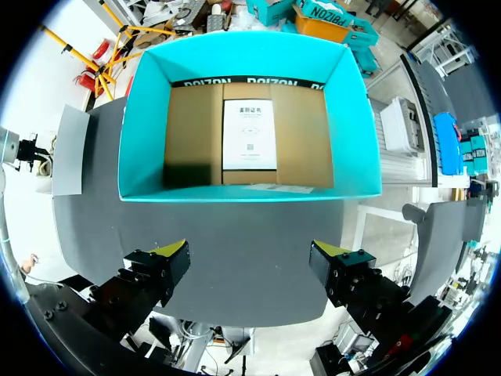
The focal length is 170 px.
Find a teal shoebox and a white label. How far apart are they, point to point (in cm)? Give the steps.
Teal shoebox: at (251, 48), depth: about 23.1 cm
White label: at (249, 133), depth: about 34.5 cm
Offset in the image plane: about 14.6 cm
Depth offset = 34.5 - 23.1 = 11.4 cm
Straight-line distance = sqrt(offset in the image plane^2 + depth offset^2) = sqrt(14.6^2 + 11.4^2) = 18.5 cm
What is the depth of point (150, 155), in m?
0.281
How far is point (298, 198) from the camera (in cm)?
19.6
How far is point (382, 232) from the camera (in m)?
0.459
